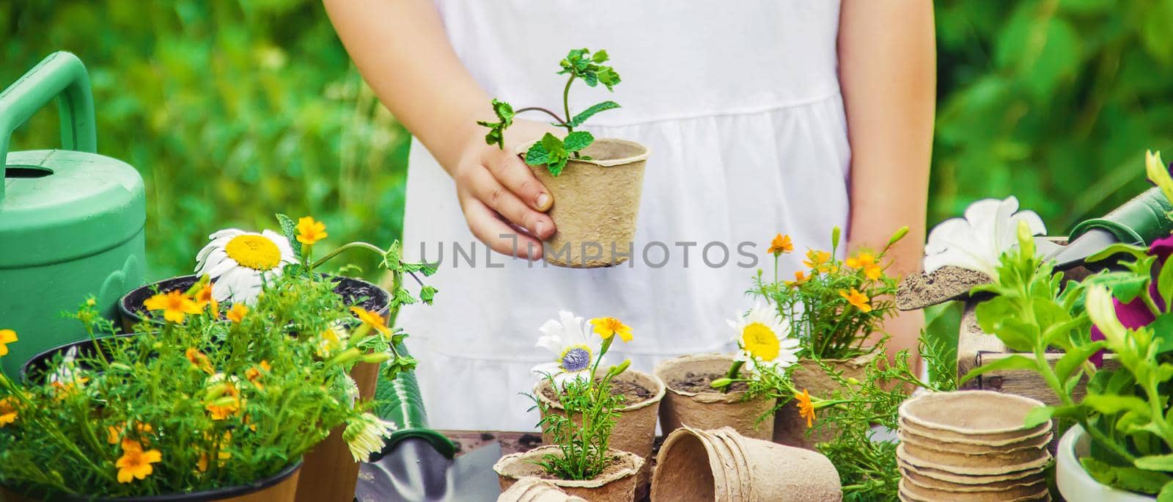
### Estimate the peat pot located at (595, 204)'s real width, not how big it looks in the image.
8.1 cm

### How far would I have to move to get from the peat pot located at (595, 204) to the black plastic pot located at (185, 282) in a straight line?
25.0 cm

